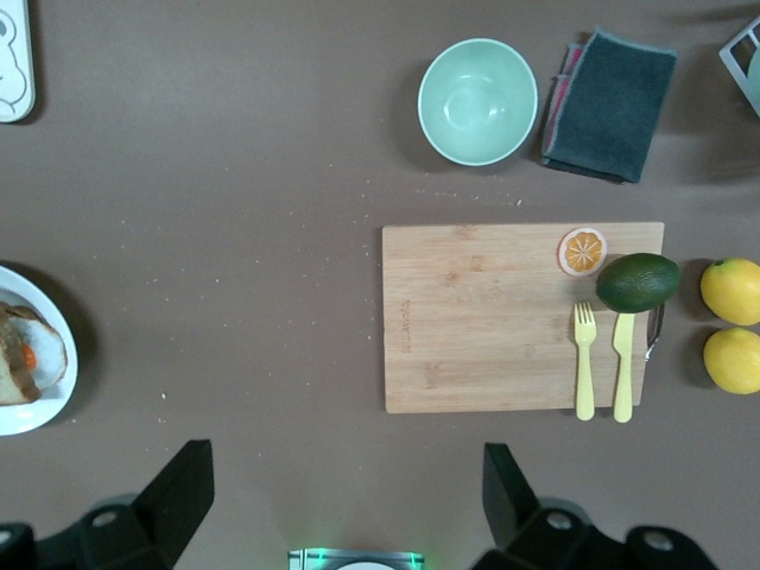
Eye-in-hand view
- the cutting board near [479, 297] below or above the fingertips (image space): Above.
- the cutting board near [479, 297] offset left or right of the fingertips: Right by 12.9 centimetres.
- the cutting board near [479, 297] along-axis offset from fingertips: 38.6 centimetres.
